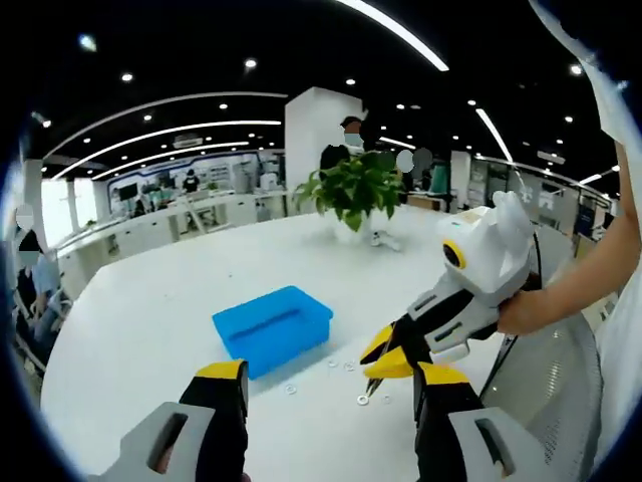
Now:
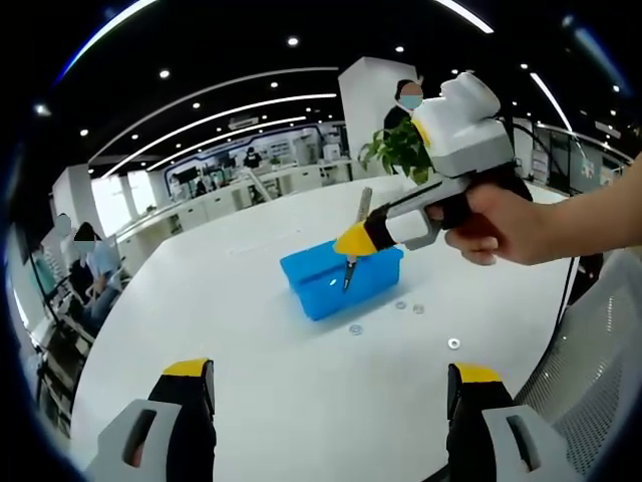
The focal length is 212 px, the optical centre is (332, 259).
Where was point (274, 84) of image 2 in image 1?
[223, 106]
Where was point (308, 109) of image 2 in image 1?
[251, 135]
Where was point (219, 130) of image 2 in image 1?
[164, 146]
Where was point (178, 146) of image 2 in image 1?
[123, 158]
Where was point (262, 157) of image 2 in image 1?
[201, 180]
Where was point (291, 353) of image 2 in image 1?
hidden
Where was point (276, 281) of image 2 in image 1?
[209, 333]
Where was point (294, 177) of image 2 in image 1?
[229, 206]
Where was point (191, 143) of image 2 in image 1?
[136, 156]
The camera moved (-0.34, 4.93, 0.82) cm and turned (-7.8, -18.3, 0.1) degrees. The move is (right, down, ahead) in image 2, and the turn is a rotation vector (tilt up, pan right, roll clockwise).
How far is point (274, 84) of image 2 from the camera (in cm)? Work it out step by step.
In image 1: (223, 106)
Lens distortion: too large to triangulate
Depth by eye ≈ 288.3 cm
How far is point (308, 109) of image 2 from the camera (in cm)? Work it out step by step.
In image 1: (251, 135)
Lens distortion: too large to triangulate
Depth by eye ≈ 426.6 cm
